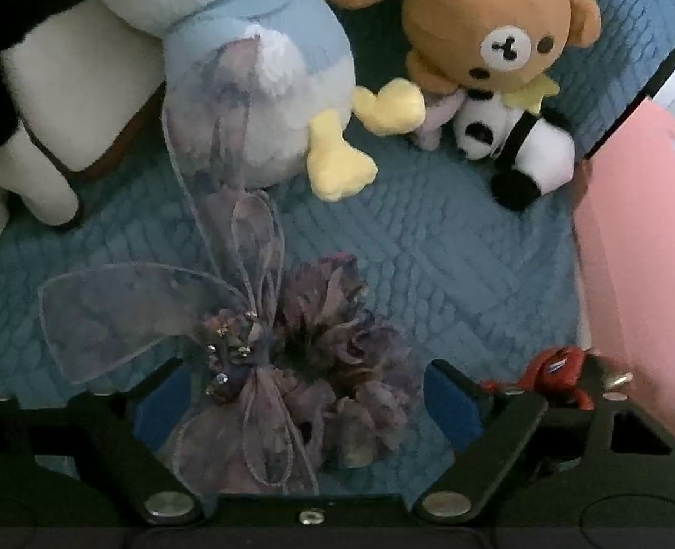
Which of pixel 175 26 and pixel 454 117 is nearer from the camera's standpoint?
pixel 175 26

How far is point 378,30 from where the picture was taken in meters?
0.33

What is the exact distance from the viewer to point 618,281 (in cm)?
32.3

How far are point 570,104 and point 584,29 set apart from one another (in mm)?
92

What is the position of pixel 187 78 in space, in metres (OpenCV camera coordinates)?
(-0.074, -0.098, 0.216)

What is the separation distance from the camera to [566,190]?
399 millimetres

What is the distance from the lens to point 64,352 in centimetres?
21.0

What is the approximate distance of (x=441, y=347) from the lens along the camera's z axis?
280 millimetres

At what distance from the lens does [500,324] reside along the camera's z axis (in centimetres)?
30.3

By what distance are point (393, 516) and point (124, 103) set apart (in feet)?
0.83

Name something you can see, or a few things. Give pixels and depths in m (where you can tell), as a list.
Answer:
- blue quilt [440, 246]: 0.323 m
- sheer ribbon bow [313, 380]

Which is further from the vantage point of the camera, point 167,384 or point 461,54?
point 461,54

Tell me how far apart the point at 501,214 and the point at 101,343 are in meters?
0.30

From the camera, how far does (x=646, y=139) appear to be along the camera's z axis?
1.053 feet

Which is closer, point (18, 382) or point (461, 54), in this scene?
point (18, 382)

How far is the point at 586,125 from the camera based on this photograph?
0.36 metres

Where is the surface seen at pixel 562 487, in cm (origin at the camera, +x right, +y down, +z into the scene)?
(3.5, 3.3, 6.3)

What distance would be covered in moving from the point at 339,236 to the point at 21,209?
196mm
